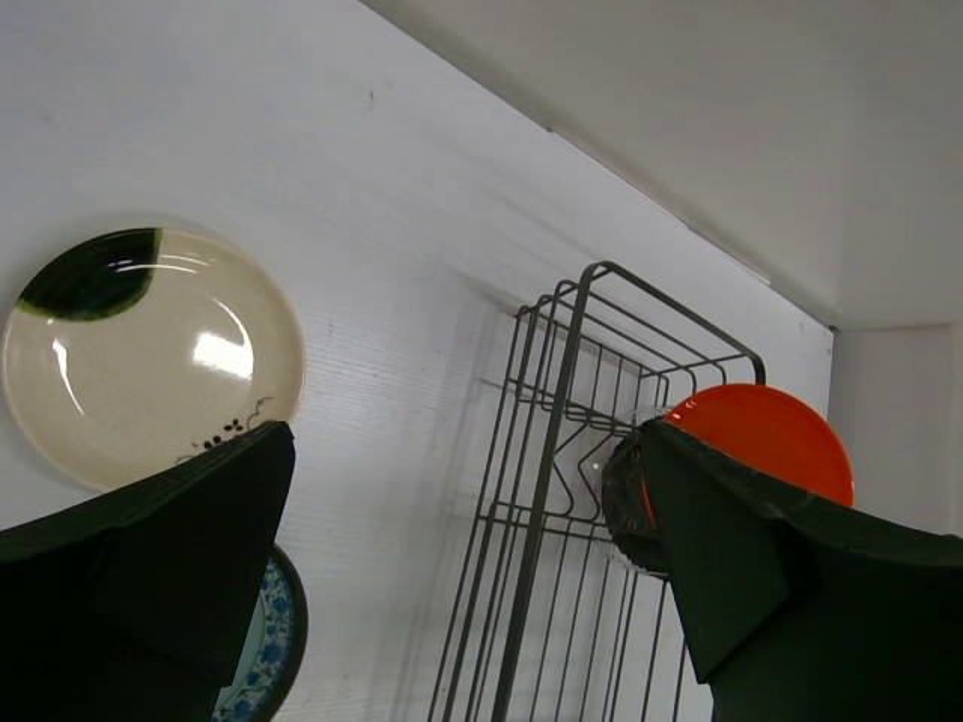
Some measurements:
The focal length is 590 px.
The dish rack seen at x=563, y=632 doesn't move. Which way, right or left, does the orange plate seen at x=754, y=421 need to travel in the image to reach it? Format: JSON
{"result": "left"}
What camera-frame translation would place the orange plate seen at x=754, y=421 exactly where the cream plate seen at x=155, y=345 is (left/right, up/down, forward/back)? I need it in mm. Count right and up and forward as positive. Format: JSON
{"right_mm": -390, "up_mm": 53, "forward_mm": -110}
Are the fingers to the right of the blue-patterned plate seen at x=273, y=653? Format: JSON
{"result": true}
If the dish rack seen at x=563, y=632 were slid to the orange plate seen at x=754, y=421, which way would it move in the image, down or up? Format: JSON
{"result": "up"}
